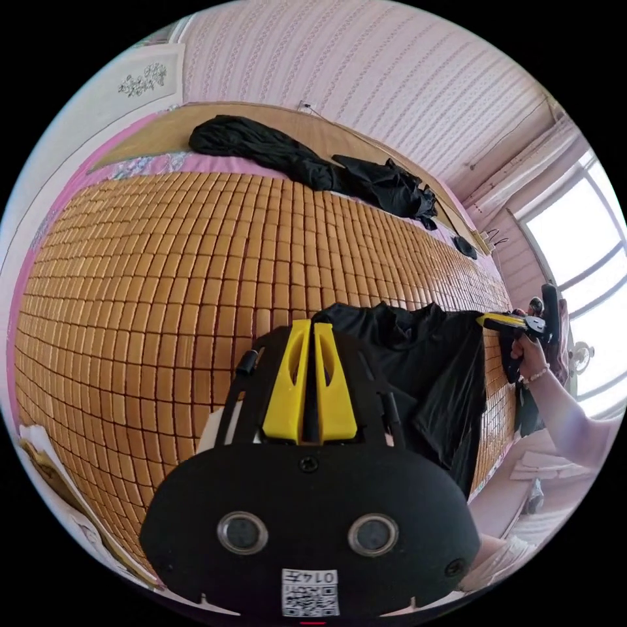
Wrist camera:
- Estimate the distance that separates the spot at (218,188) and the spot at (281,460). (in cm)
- About 50.1 centimetres.
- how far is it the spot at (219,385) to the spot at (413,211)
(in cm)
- About 78.0 centimetres.
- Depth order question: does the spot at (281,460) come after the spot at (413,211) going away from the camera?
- No.
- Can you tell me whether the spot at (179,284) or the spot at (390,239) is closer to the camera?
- The spot at (179,284).
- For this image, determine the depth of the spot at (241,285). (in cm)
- About 27.9 centimetres.
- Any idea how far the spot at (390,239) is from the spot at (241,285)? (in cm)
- About 43.4 centimetres.
